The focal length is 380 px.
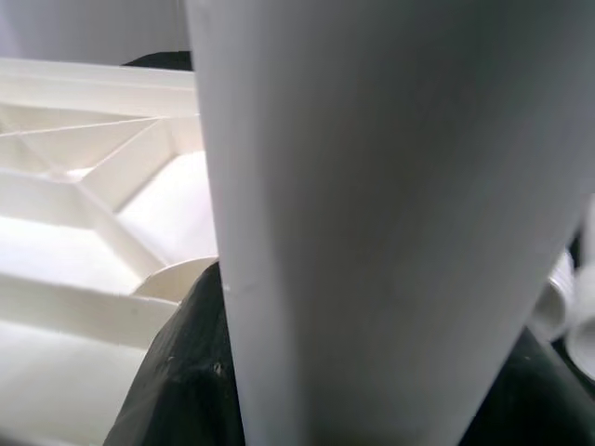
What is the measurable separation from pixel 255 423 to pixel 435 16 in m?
0.06

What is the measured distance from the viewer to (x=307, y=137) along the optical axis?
0.155 feet

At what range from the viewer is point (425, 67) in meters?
0.04

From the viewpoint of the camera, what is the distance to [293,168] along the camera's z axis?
0.163 ft

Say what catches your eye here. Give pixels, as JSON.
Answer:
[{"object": "leg", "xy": [372, 215]}]

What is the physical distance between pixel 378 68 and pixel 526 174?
24 mm

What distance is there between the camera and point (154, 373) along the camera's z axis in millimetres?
57

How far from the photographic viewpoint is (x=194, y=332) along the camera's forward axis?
61 millimetres

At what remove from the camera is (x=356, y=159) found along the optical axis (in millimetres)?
47

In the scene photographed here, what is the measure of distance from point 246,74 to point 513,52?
0.03m

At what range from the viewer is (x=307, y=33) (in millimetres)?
43

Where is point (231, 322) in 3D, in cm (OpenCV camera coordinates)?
(-1.1, 1.7, 6.1)

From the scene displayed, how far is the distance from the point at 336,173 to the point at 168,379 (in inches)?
1.53

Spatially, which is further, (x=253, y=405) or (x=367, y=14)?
(x=253, y=405)

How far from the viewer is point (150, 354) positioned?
0.06 metres

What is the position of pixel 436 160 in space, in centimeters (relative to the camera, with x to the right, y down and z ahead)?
(1.7, -0.7, 4.6)
